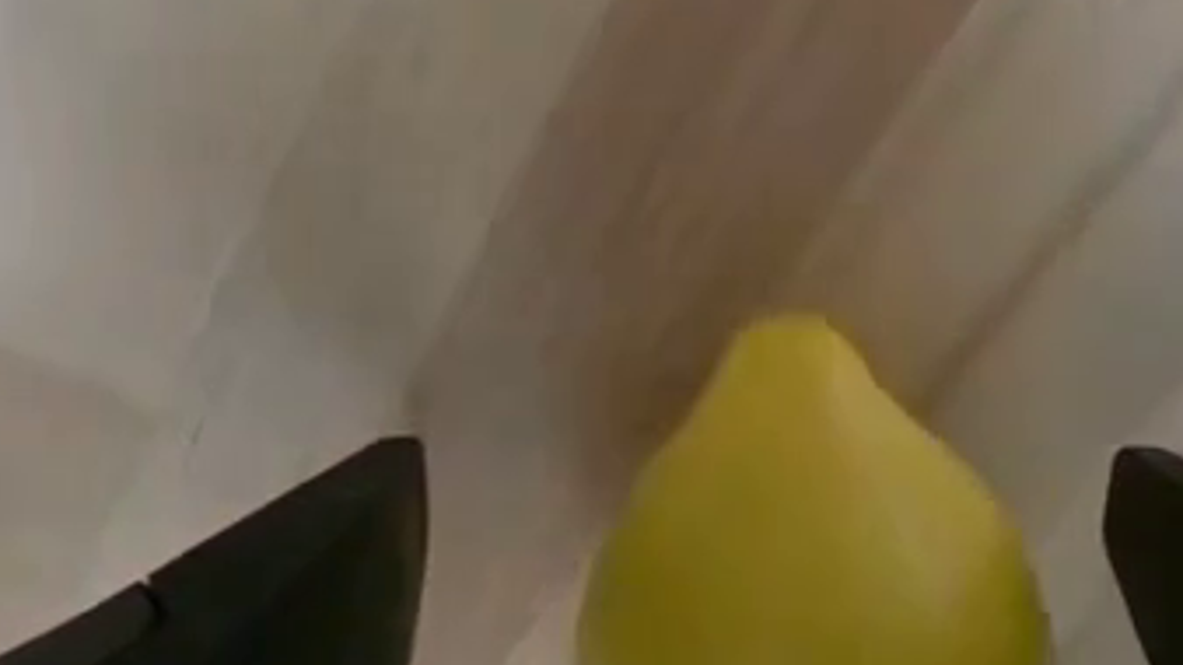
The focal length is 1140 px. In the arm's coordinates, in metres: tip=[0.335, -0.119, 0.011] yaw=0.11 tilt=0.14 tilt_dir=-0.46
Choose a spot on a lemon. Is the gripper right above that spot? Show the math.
Lemon: at (817, 621)
Spot straight below the gripper: (758, 488)
Error right in the image ≈ 0.001 m
Error up in the image ≈ 0.000 m
Image right, in the arm's axes = (cos(yaw), sin(yaw)) = (cos(0.11), sin(0.11)) = (0.994, 0.110)
Image up, in the arm's axes = (-sin(yaw), cos(yaw)) = (-0.110, 0.994)
Move = error right · image right + error up · image up = 0.001 · (0.994, 0.110) + 0.000 · (-0.110, 0.994) = (0.001, 0.000) m
Target = tip + move = (0.335, -0.119) + (0.001, 0.000) = (0.336, -0.119) m
Length of the move = √(0.001² + 0.000²) = 0.001 m
Lined up (within 0.02 m)? 0.001 < 0.02, so yes
